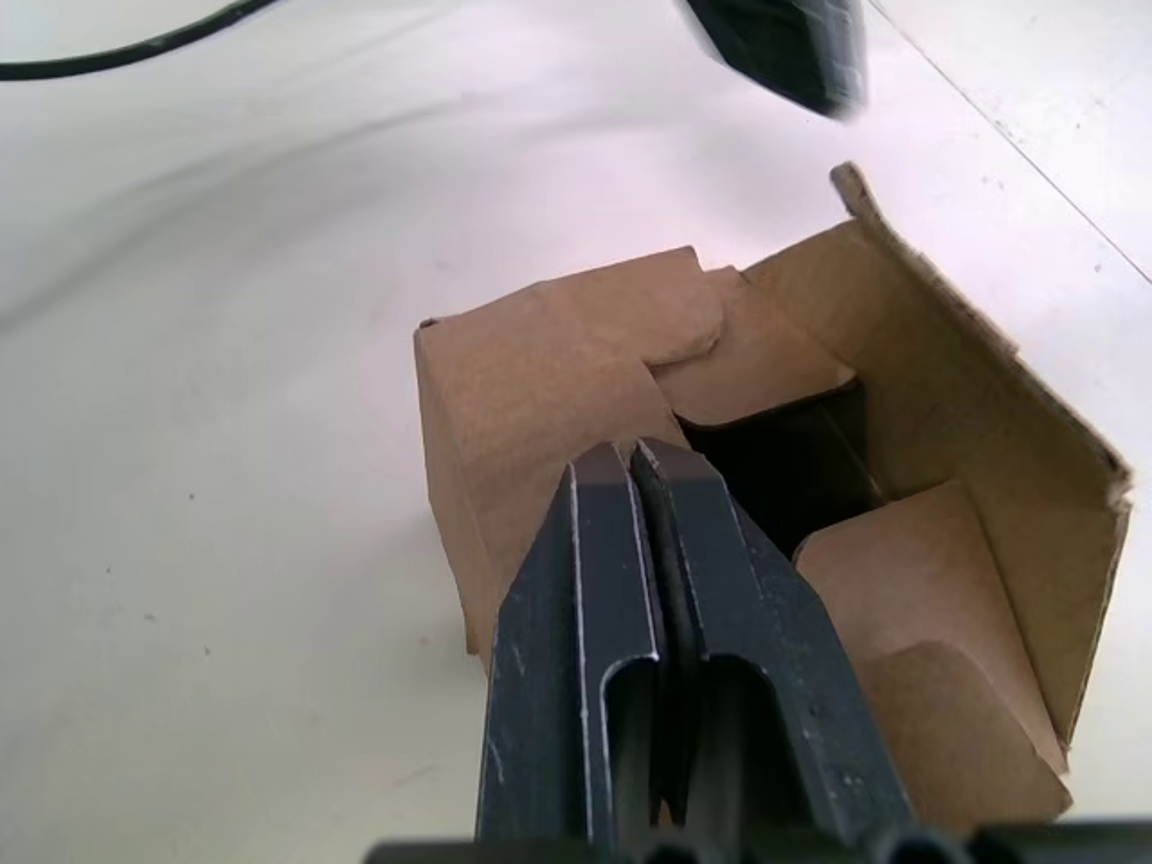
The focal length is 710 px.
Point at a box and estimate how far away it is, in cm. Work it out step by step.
Pixel: (954, 521)
Endpoints: (421, 324), (1113, 575)
Apparent span = √((1113 - 421)² + (575 - 324)²) = 736 px
Actual span ≈ 10.7 cm
Depth = focal length · actual span / apparent span = 710 · 10.7 / 736 = 10.3 cm
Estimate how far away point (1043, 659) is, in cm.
9.5
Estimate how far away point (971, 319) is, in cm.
8.9
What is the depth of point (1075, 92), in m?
0.28
